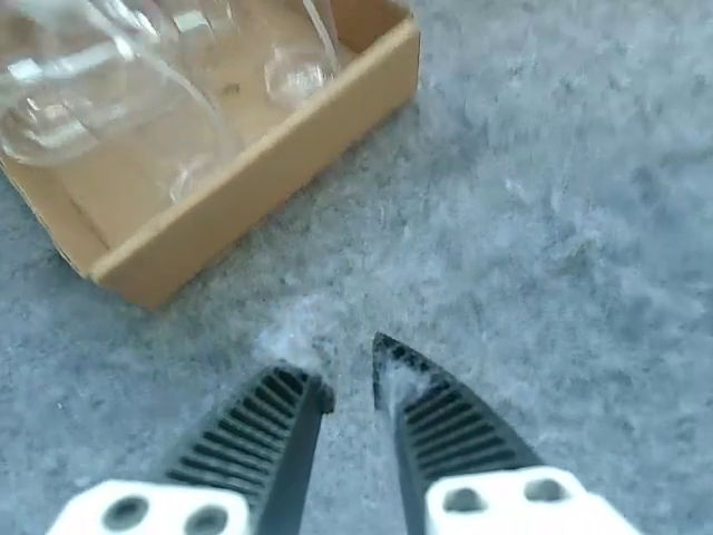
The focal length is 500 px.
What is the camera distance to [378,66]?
0.19m

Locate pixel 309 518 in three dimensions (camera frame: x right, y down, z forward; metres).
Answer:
(-0.015, 0.084, 0.167)

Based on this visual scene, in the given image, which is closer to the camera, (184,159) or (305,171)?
(305,171)

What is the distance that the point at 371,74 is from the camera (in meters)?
0.19

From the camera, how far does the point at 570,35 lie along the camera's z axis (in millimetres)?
227

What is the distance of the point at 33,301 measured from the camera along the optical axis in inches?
8.38

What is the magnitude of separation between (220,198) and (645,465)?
16.5 cm

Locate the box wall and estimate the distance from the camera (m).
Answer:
[257,190], 0.186 m

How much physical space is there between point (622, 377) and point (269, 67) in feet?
0.65

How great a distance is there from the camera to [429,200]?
8.07 inches

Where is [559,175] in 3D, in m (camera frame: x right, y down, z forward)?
(0.081, -0.036, 0.201)

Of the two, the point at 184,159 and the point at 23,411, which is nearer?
the point at 23,411

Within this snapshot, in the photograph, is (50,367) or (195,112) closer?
(50,367)

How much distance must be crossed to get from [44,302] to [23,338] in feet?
0.05

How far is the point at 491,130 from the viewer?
0.700ft

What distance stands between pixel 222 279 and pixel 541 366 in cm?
12.6

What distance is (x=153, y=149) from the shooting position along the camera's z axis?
0.23 m

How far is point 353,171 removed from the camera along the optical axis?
215 mm
